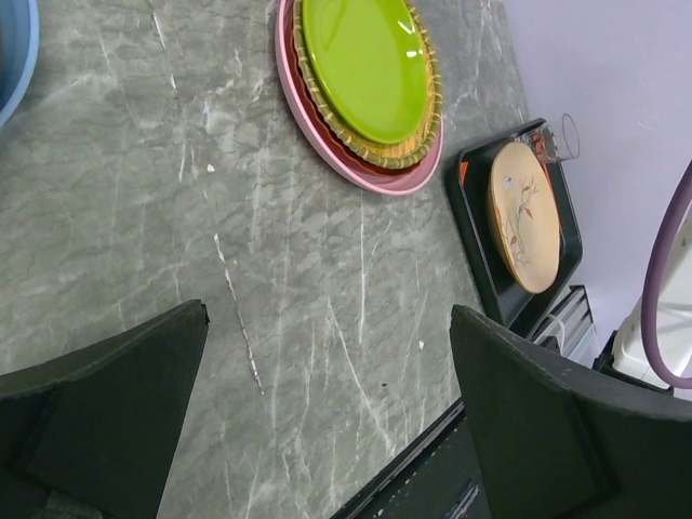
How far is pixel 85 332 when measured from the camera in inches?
8.25

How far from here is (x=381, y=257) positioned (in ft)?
1.228

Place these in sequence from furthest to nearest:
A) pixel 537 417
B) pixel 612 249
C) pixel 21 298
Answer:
pixel 612 249
pixel 21 298
pixel 537 417

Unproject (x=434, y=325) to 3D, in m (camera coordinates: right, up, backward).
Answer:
(0.088, -0.063, -0.416)

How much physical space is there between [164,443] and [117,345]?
34 millimetres

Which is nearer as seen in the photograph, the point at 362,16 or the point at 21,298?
the point at 21,298

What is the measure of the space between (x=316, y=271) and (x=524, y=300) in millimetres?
352

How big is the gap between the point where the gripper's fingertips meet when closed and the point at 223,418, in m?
0.146

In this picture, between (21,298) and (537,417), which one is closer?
(537,417)

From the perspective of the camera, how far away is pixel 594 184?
0.680 metres

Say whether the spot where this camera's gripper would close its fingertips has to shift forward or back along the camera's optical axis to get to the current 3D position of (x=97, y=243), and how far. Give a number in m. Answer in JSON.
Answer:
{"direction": "forward", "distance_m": 0.069}

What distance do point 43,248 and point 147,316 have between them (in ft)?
0.196

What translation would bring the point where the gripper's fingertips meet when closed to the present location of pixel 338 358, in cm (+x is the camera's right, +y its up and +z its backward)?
(0.2, -5.6, -17.5)

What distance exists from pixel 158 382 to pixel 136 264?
0.140m

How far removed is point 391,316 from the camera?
373 mm

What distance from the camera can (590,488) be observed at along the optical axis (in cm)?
6.6

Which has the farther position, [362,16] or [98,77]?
[362,16]

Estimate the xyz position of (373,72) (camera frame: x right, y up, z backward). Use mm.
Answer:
(24, 159, -354)

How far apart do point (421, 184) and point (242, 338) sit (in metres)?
0.211

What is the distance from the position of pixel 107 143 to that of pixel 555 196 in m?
0.629

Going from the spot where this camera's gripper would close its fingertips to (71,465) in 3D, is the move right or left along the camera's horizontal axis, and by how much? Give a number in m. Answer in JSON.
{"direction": "left", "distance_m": 0.044}

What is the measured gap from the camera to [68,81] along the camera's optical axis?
219mm

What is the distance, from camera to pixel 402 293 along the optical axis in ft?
1.275

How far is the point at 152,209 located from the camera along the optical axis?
9.49 inches

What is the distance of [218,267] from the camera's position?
26.5cm

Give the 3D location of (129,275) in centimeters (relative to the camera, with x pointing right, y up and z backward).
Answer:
(-11.6, -0.7, -22.8)

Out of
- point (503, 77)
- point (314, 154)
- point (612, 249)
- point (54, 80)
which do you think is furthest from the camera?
point (612, 249)
